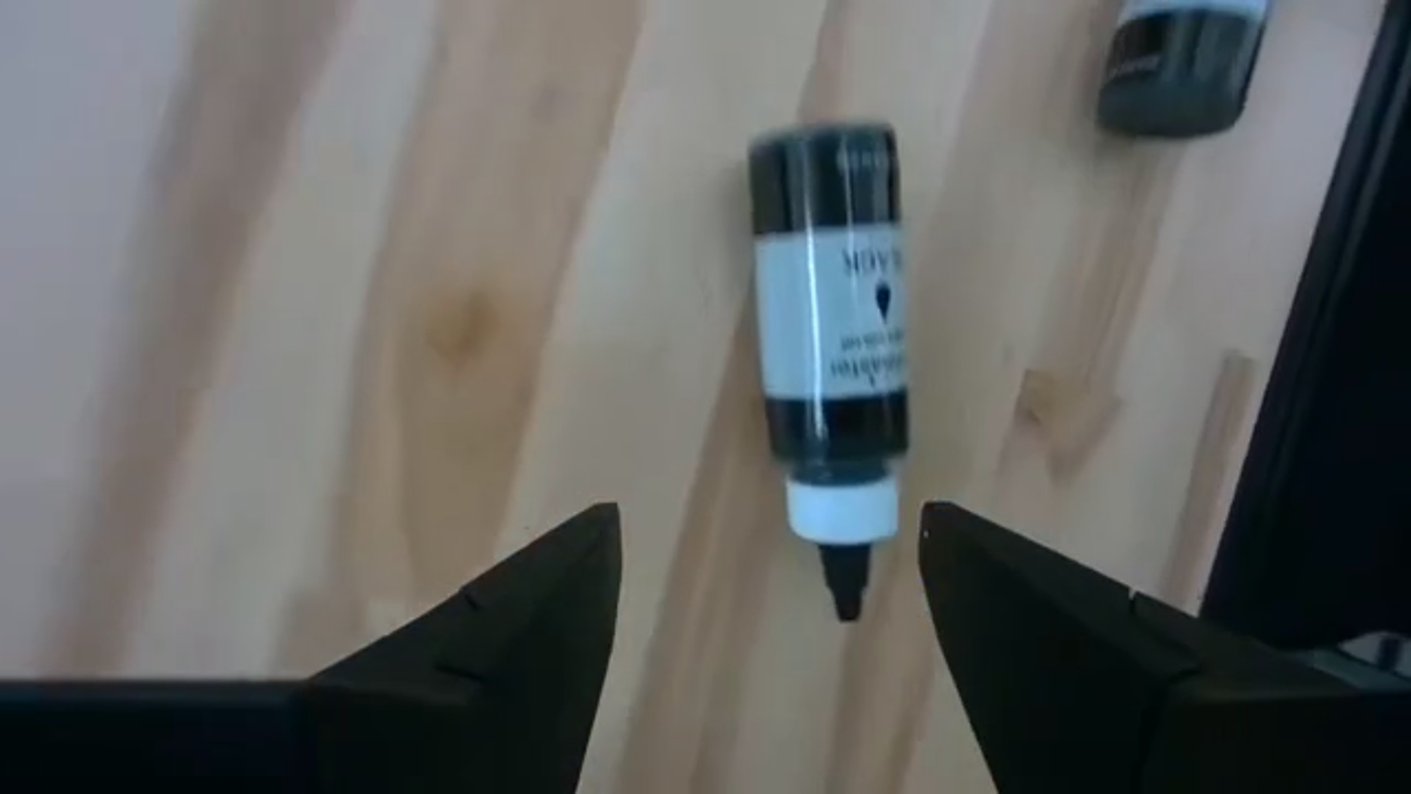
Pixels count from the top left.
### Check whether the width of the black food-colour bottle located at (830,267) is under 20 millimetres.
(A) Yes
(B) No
B

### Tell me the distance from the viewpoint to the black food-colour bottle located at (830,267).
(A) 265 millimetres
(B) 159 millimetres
B

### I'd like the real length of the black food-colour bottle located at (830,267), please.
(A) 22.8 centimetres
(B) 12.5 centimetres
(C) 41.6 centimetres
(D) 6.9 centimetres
B

